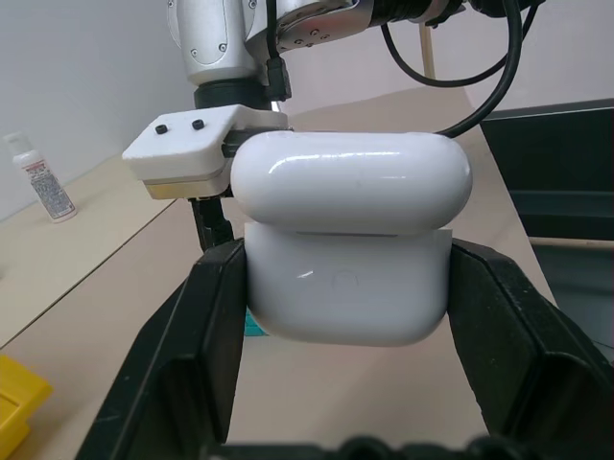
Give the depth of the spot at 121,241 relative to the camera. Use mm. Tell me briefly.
About 413 mm.
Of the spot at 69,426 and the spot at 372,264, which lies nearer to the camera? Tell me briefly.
The spot at 372,264, by the look of it.
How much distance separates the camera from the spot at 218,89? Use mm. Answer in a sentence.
The camera is 219 mm from the spot at 218,89.
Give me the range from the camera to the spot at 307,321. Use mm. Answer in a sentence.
I'd say 89 mm.
